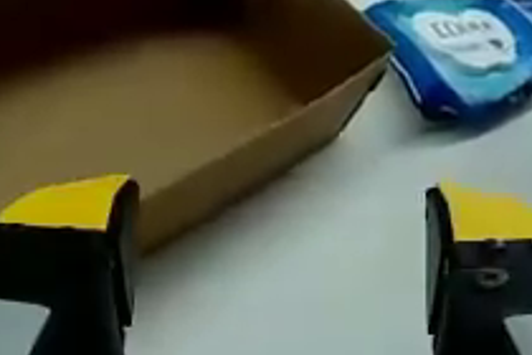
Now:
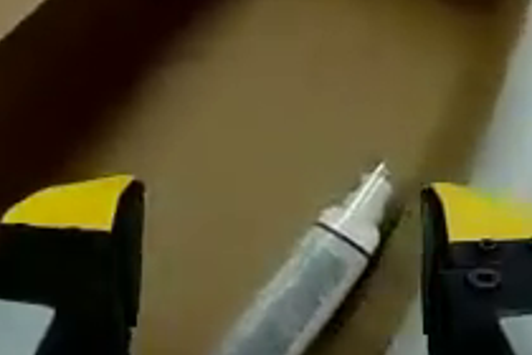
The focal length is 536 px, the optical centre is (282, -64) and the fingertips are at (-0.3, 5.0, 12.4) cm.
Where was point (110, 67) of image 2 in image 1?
[22, 45]
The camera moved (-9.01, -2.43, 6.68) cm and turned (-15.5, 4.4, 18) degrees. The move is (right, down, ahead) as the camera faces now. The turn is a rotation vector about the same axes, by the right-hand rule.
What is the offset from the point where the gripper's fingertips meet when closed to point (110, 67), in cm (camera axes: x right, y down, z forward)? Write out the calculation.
In image 1: (22, 45)
Lens distortion: too large to triangulate
Depth ≈ 24.2 cm
Right of the camera ≈ -8.2 cm
Down from the camera ≈ 6.2 cm
Offset = (right, down, depth) − fingertips = (-8.2, 6.2, 24.2) − (-0.3, 5.0, 12.4) = (-7.9, 1.2, 11.8) cm
Between the fingers? no
